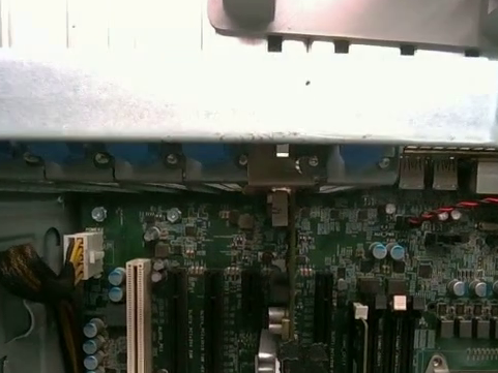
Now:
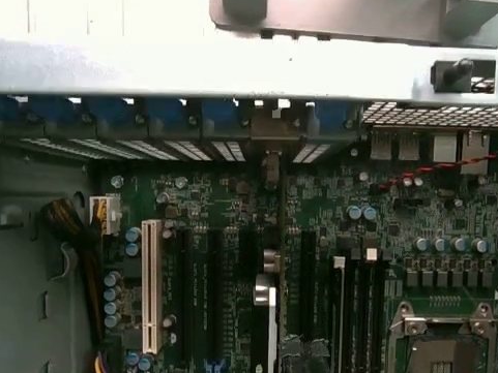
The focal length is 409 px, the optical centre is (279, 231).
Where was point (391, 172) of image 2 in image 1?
[423, 202]
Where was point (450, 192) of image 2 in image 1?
[493, 226]
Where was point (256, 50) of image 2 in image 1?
[253, 69]
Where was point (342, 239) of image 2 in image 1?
[363, 281]
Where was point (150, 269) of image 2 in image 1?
[136, 318]
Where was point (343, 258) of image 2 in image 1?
[365, 308]
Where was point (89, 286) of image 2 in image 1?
[65, 338]
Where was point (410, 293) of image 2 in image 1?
[444, 345]
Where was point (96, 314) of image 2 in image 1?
[75, 369]
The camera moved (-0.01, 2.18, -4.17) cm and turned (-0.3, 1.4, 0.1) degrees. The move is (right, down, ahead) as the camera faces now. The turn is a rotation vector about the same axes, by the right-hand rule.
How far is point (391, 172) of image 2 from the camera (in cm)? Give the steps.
In image 1: (423, 202)
Lens distortion: small
Without the rotation = (423, 202) rotated by (0.3, -1.4, -0.1) degrees = (412, 200)
Shift in y = 200 - 172 = 28 px
Pixels from centre = 200 - 231 = -31 px
Depth = (focal length × move down - pixels from centre × move ahead) / shift = (409 × 2.18 - (-31) × (-4.17)) / 28 = (891.62 - 129.27) / 28 = 762.35 / 28 = 27.2 cm
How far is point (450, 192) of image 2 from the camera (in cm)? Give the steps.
In image 1: (493, 226)
Lens distortion: small
Without the rotation = (493, 226) rotated by (0.3, -1.4, -0.1) degrees = (480, 224)
Shift in y = 224 - 192 = 32 px
Pixels from centre = 224 - 231 = -7 px
Depth = (focal length × move down - pixels from centre × move ahead) / shift = (409 × 2.18 - (-7) × (-4.17)) / 32 = (891.62 - 29.19) / 32 = 862.43 / 32 = 27.0 cm
